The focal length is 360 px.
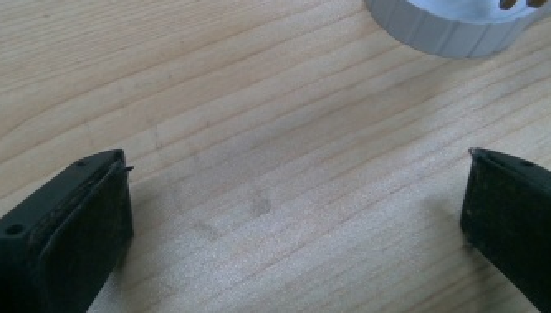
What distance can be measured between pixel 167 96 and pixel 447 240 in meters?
0.092

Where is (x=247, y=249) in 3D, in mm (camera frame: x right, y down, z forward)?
(-7, 24, 94)

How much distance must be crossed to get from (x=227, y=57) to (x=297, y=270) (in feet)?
0.239

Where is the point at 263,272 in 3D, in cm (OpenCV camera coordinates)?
(-0.3, 2.9, 9.2)

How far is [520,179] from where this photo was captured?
0.236ft

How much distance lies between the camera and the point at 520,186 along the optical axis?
0.072 meters

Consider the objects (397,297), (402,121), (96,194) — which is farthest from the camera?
(402,121)

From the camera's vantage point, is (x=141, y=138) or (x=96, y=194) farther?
(x=141, y=138)

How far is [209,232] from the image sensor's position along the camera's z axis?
0.314 ft

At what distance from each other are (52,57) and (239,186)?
8.2 cm

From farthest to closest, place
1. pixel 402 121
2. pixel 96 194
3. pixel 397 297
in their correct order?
pixel 402 121, pixel 397 297, pixel 96 194

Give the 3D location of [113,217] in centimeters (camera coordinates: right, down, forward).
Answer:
(-3.5, 1.3, 7.5)

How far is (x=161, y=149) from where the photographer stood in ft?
0.347

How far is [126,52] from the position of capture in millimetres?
122

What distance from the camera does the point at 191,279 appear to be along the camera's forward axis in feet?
0.297

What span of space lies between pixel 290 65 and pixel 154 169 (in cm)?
5.6

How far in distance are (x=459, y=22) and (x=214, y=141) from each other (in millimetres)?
85

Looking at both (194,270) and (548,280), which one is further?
(194,270)

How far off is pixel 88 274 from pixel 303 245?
5.1 cm

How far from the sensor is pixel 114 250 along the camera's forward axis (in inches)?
3.02

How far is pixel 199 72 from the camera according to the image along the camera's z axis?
11.9cm

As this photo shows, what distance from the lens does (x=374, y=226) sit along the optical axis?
0.323 feet

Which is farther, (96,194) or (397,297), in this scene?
(397,297)
